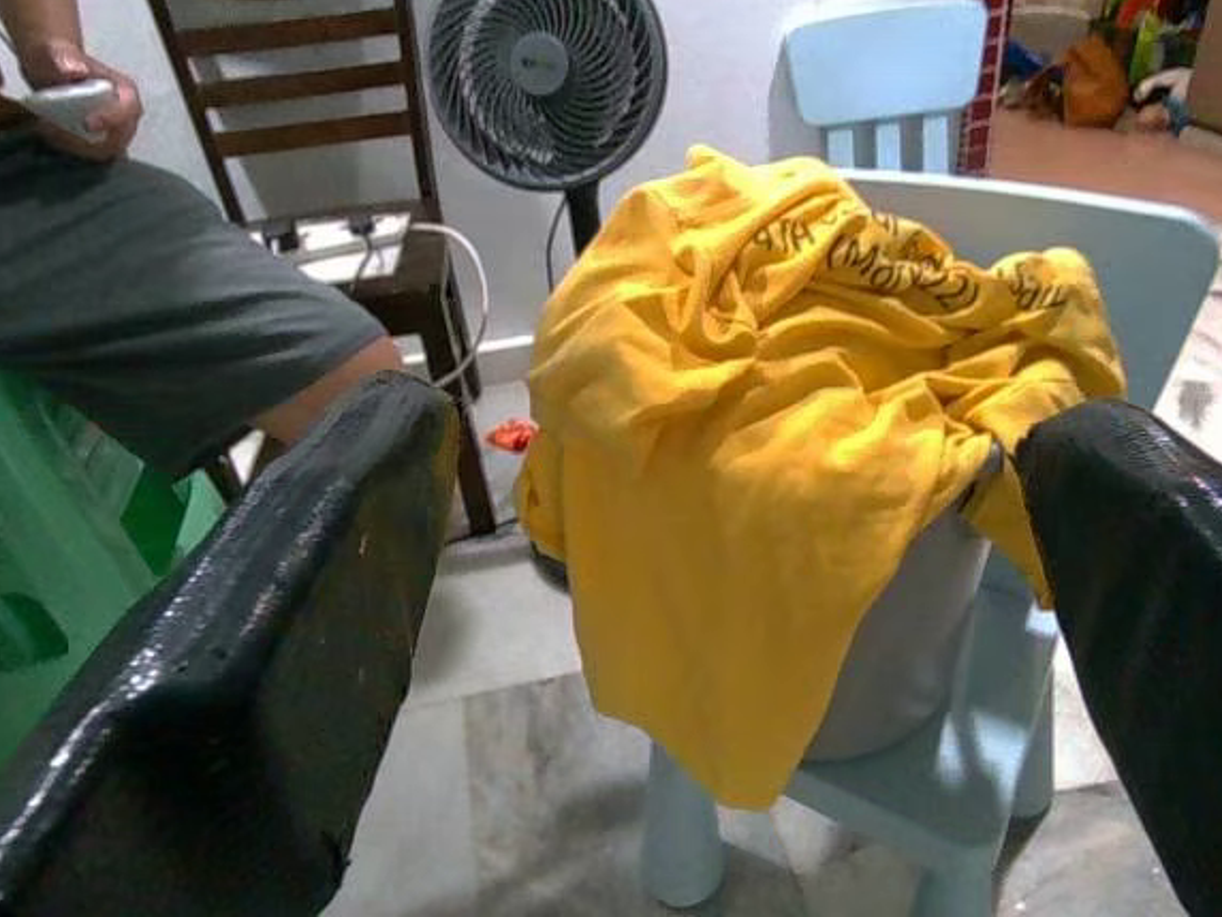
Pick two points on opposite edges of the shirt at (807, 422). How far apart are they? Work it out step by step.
True size ~ 38.1 cm
Endpoints: (687, 765), (879, 217)
Apparent size = sqrt((879 - 687)**2 + (765 - 217)**2) = 581 px
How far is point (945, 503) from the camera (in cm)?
46.5
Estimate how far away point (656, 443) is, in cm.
48.3
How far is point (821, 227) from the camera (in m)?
0.538
